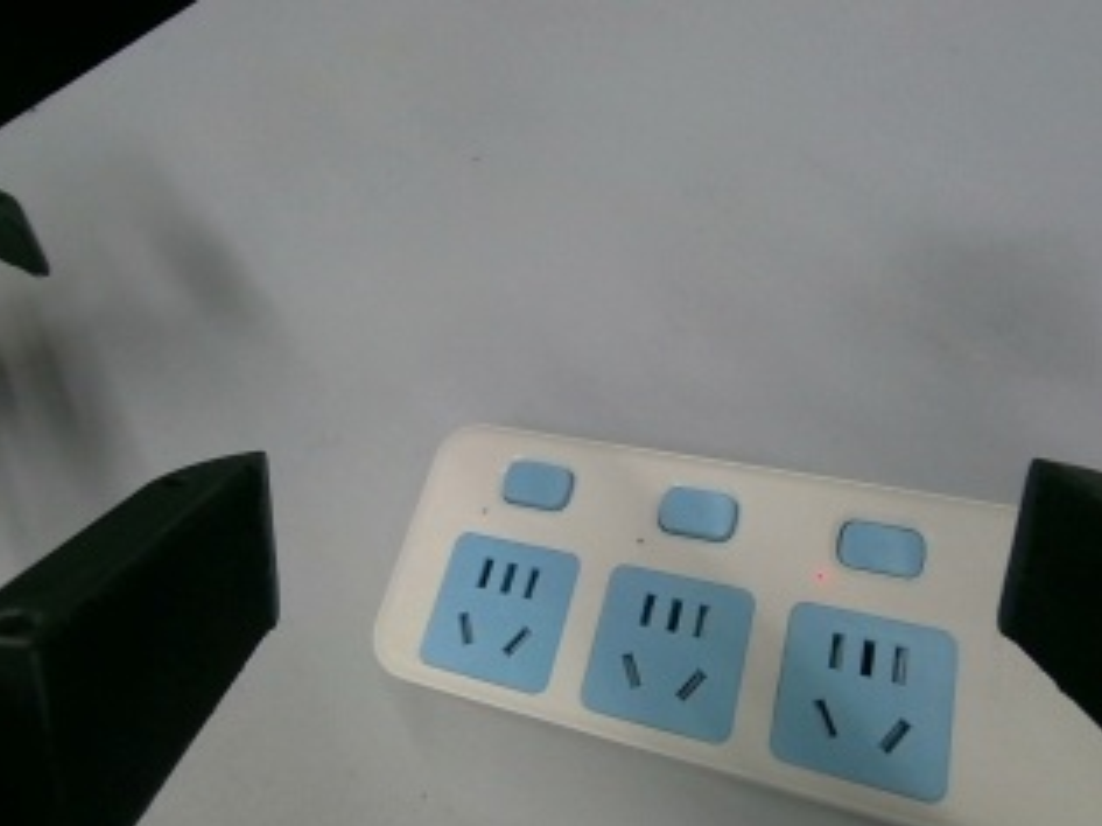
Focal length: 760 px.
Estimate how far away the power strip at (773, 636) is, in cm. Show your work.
Actual span ≈ 6.8 cm
Endpoints: (750, 777), (800, 477)
Apparent span = √((800 - 750)² + (777 - 477)²) = 304 px
Depth = focal length · actual span / apparent span = 760 · 6.8 / 304 = 17.0 cm
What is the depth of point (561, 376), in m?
0.248
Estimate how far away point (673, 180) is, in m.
0.274
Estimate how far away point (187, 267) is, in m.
0.320
